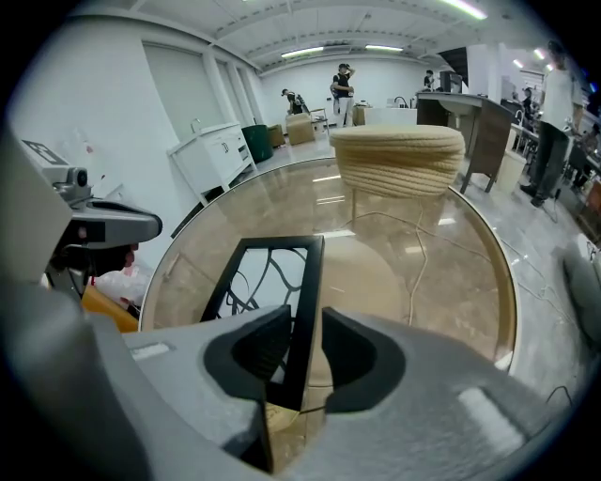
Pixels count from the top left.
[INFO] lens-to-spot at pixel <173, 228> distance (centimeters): 118.4
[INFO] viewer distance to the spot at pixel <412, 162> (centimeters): 15.1
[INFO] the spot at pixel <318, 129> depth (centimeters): 404.2
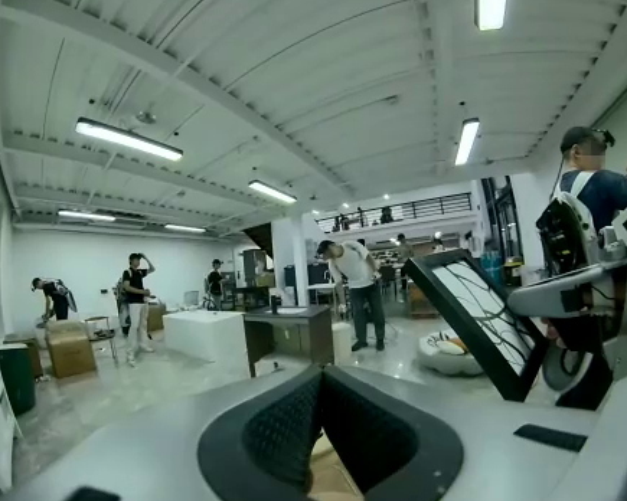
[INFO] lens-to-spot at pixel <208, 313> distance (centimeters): 350.2
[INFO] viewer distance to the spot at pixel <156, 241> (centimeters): 504.4
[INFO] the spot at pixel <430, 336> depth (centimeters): 220.5
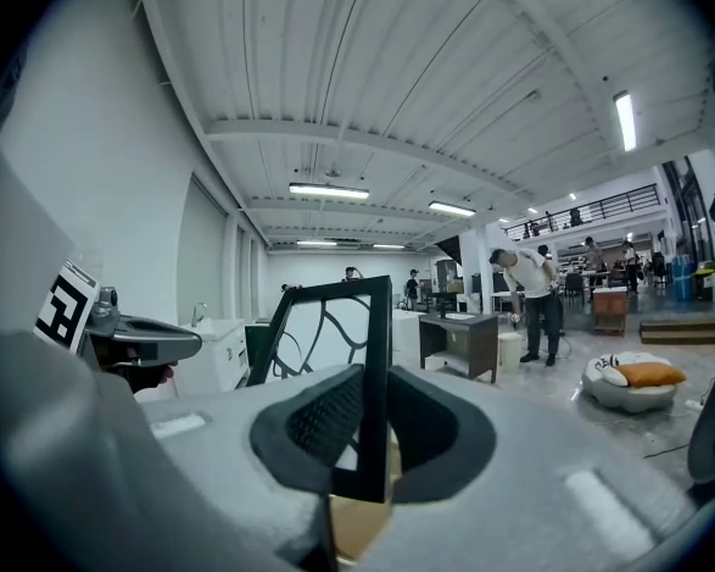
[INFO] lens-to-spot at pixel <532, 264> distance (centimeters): 170.8
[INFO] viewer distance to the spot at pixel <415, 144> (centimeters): 192.4
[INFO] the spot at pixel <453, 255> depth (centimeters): 463.2
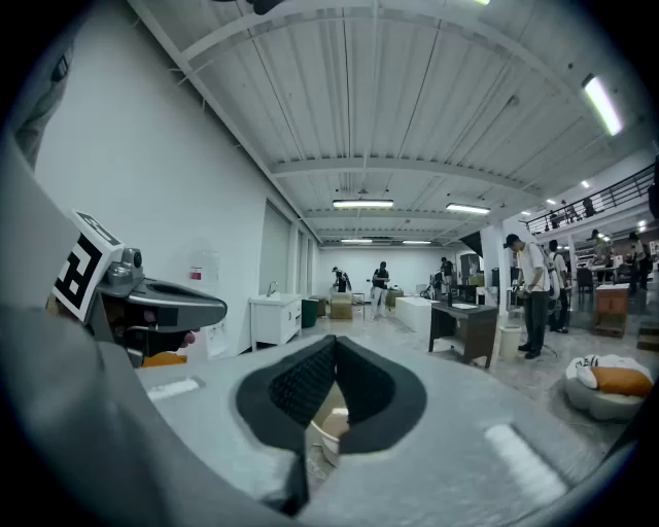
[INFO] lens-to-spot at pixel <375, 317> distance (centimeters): 429.7
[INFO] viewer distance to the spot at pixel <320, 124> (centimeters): 154.4
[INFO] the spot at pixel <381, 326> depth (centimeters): 343.4
